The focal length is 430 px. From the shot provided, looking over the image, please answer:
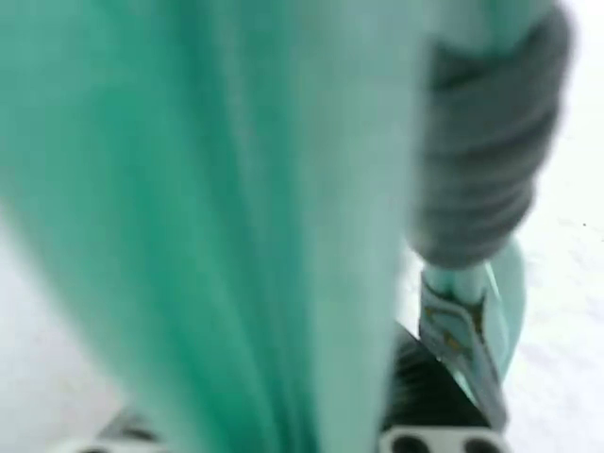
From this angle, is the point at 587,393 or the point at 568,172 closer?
the point at 587,393

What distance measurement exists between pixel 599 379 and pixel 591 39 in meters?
0.281

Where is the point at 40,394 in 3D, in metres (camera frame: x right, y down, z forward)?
(-0.145, 0.093, 0.236)

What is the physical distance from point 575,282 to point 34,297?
32.2 cm

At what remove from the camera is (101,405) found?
0.228 m

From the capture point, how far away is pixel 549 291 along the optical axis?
22.9 centimetres

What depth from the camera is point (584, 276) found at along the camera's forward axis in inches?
9.09

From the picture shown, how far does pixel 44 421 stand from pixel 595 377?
279 mm

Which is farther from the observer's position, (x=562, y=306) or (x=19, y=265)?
(x=19, y=265)

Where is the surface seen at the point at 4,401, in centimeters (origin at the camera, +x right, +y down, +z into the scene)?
(-16.6, 9.7, 23.7)

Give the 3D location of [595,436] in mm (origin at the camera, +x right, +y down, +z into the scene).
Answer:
(130, 93, 187)

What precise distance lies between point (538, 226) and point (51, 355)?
29.5cm

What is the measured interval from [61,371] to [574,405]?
266mm

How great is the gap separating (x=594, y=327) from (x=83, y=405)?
0.880ft

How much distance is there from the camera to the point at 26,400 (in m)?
0.235

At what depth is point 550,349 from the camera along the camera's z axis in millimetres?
212

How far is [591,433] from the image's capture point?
188 millimetres

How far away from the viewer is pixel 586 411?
0.635 feet

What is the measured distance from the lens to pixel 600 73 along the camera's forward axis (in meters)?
0.318

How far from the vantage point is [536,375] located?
0.206 m

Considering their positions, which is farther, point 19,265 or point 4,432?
point 19,265
